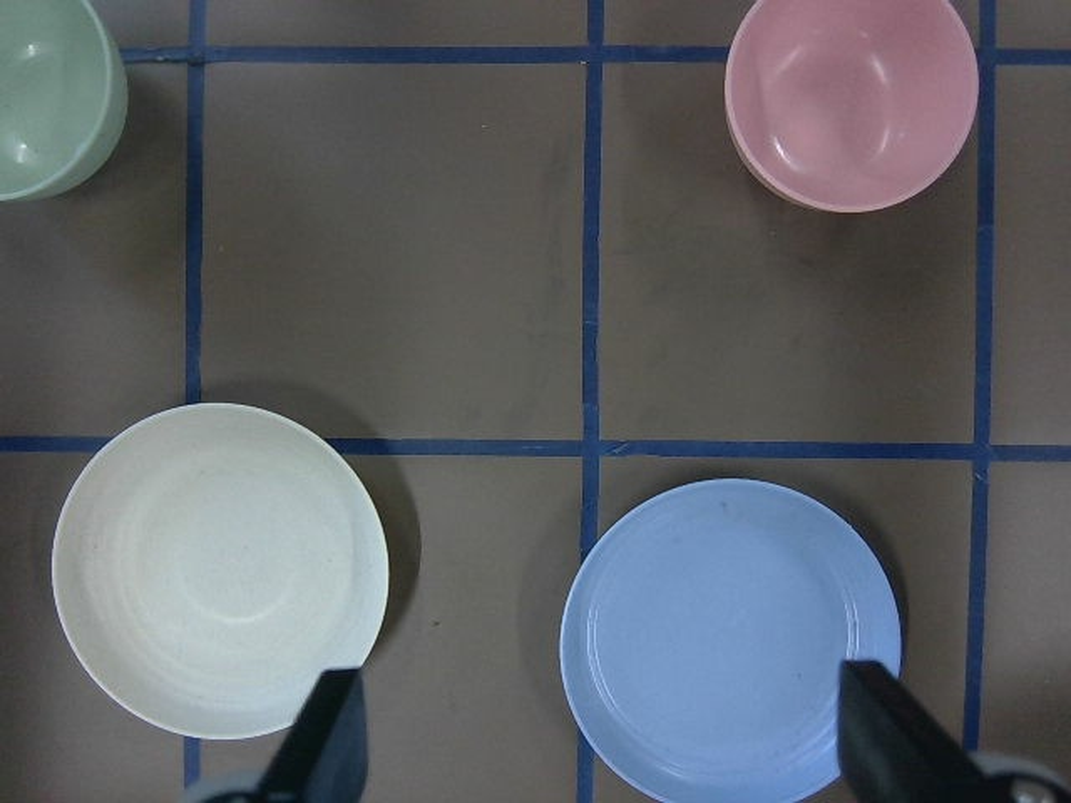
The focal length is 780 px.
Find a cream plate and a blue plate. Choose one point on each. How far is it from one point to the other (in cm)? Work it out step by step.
Cream plate: pixel (220, 569), depth ~ 47.7 cm
Blue plate: pixel (728, 638), depth ~ 48.0 cm
Difference in the image plane ~ 31.6 cm
Depth difference = 48.0 - 47.7 = 0.3 cm
Total distance = sqrt(difference in the image plane**2 + depth difference**2) = sqrt(31.6**2 + 0.3**2) = 31.6 cm
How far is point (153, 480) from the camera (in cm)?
47.0
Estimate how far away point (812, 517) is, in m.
0.468
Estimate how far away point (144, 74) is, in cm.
47.8
